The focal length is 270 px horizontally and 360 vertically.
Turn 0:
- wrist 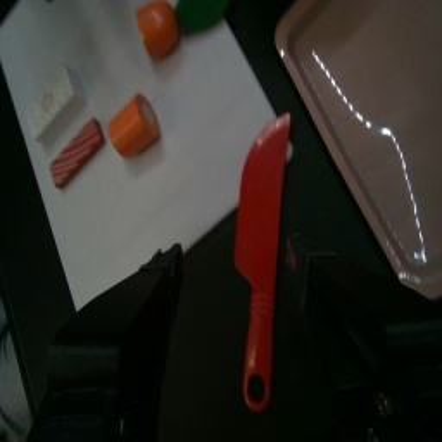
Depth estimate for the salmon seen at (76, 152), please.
About 320 mm.
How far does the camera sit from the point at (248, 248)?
About 252 mm.
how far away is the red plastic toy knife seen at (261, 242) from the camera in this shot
About 247 mm.
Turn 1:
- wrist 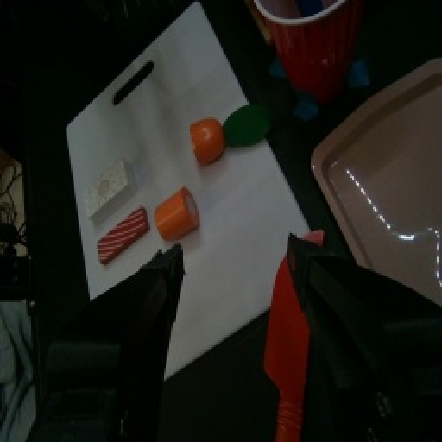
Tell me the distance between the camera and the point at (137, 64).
About 460 mm.
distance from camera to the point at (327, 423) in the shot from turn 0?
About 219 mm.
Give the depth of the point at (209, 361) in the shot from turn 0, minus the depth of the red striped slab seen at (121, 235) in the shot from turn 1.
-99 mm.
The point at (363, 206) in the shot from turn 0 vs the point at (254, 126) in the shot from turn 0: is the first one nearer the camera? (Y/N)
Y.
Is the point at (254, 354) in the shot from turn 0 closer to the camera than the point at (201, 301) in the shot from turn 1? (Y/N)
Y.
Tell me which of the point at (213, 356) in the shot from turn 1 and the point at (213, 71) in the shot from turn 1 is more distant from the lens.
The point at (213, 71) in the shot from turn 1.
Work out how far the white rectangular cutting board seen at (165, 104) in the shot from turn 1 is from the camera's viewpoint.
About 407 mm.
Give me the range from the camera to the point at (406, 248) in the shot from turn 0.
About 212 mm.
